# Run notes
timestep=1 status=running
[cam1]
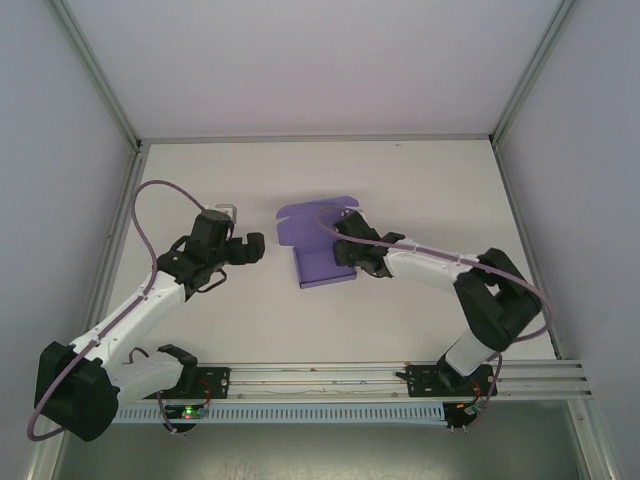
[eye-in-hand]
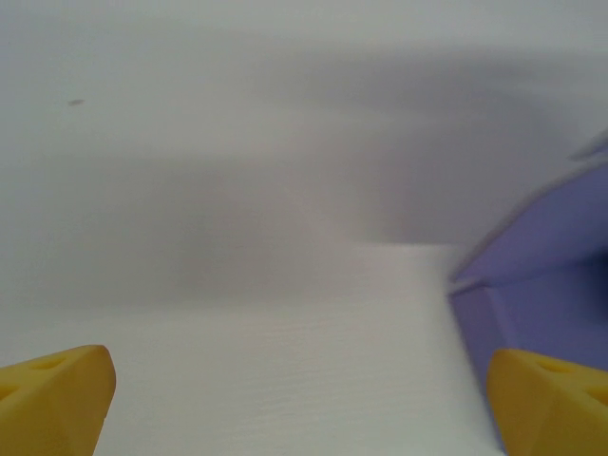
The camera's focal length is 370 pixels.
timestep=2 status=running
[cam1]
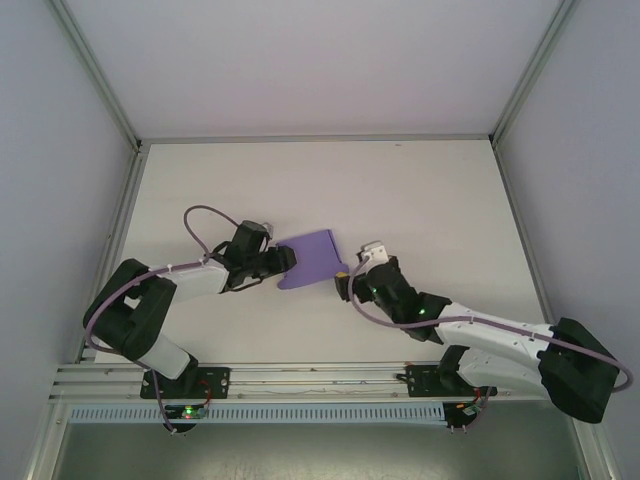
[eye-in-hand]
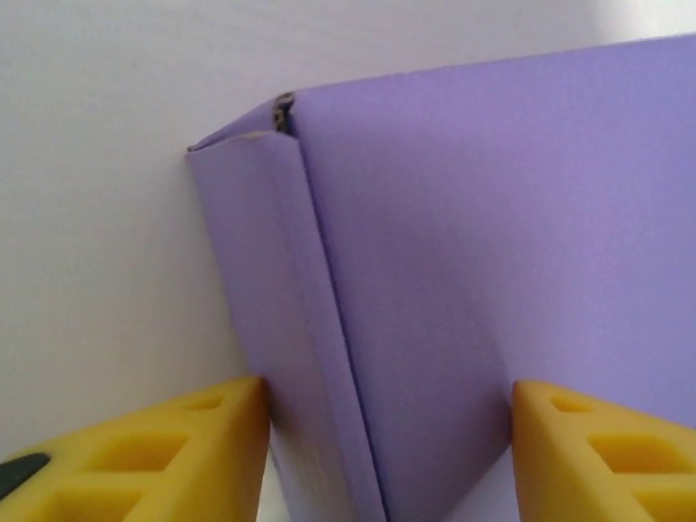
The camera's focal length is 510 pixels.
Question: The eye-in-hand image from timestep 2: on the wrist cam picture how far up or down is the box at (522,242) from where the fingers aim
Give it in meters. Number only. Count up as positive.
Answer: 0.026

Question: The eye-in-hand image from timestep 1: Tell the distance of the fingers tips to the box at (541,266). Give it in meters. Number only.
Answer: 0.213

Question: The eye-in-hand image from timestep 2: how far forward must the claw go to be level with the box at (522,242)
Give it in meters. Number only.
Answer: 0.015

